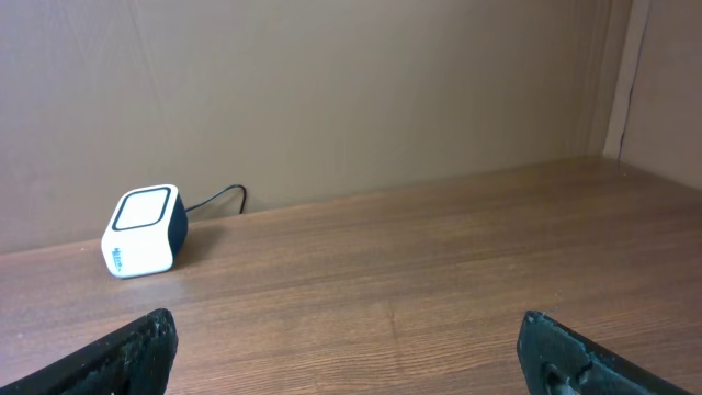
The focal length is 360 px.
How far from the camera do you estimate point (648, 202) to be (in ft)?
1.629

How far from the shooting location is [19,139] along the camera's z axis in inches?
22.14

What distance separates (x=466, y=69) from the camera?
1.937 ft

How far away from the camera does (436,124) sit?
0.621 metres

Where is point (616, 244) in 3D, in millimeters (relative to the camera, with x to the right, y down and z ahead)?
(321, 57, 421)

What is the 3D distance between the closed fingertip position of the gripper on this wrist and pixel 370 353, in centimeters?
25.1

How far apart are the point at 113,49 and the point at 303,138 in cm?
31.1

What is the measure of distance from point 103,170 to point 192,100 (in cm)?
19.9

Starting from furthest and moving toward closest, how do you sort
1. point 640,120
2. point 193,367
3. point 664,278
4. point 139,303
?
point 640,120
point 139,303
point 664,278
point 193,367

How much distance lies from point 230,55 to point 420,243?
400 millimetres

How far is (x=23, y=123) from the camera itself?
1.817ft

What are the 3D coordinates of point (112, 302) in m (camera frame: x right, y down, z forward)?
(-0.295, 0.133, 0.443)

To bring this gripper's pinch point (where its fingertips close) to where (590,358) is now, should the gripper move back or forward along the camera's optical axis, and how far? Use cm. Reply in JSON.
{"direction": "back", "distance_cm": 2.7}

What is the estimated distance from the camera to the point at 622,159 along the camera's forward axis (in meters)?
0.637

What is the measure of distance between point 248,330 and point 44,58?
51.2 centimetres

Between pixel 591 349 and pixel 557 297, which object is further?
pixel 557 297

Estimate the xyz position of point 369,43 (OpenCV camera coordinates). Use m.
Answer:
(0.034, -0.241, 0.560)

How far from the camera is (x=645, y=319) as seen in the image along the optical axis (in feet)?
1.037

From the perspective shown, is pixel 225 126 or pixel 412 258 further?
pixel 225 126

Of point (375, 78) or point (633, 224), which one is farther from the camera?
point (375, 78)

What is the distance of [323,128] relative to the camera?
1.984 ft

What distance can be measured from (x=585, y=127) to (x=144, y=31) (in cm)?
75.9

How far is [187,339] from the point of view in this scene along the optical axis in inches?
14.44

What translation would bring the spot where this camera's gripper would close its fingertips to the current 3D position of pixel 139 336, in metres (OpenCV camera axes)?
(-0.046, -0.004, -0.016)

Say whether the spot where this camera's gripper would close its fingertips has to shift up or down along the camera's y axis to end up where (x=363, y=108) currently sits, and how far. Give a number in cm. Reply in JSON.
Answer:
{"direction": "up", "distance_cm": 18.3}

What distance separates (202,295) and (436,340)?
0.279m

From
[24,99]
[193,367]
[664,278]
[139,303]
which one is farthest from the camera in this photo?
[24,99]
